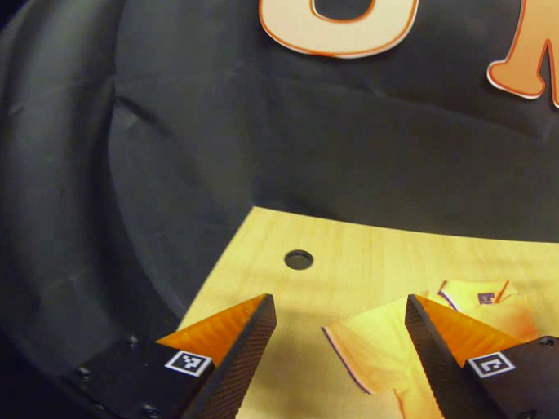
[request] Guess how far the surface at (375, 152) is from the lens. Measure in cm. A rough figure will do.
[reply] around 46 cm
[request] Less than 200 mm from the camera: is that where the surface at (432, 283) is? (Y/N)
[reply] N
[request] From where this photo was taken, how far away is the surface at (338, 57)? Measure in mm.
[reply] around 360 mm
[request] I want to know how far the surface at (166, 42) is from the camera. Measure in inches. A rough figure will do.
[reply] around 15 in
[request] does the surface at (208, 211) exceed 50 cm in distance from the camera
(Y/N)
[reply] Y
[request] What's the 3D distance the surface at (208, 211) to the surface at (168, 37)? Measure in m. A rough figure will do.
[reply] around 0.45 m
